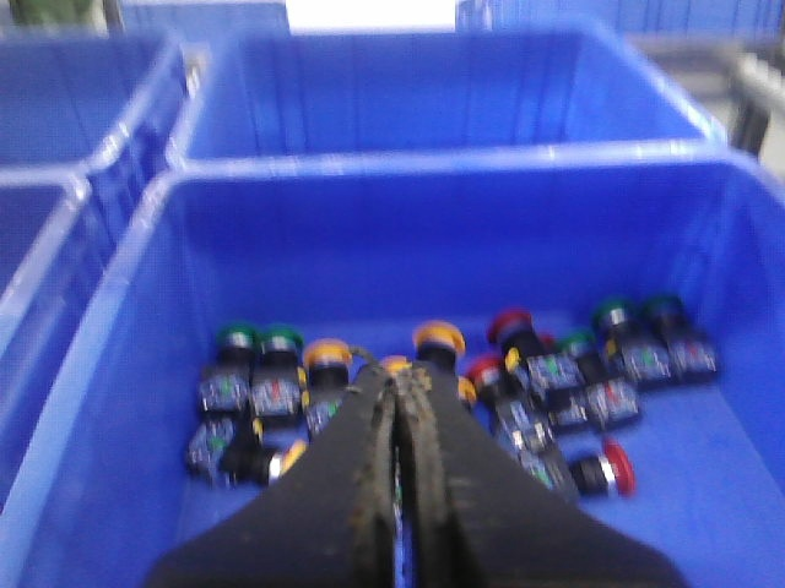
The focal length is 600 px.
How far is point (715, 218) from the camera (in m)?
0.466
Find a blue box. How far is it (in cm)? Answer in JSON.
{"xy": [88, 103], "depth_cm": 66.5}
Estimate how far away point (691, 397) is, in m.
0.470
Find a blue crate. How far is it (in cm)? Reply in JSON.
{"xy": [559, 85], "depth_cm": 68.7}
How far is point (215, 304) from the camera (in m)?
0.474
